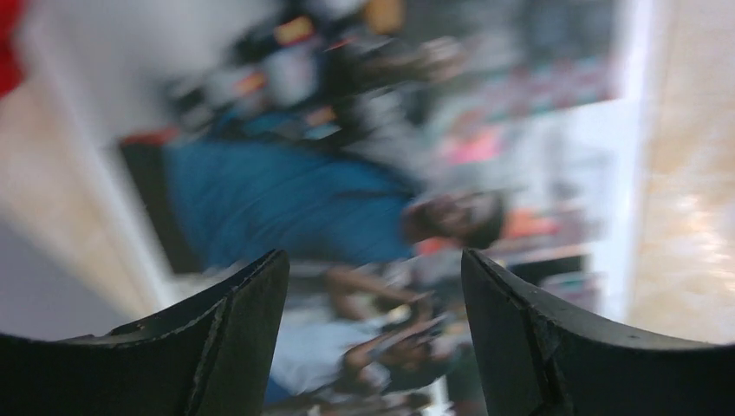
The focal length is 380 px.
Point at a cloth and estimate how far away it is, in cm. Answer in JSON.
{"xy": [263, 195], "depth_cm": 21.6}
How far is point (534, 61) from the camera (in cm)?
18.2
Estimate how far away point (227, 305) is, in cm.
8.9
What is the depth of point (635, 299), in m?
0.236
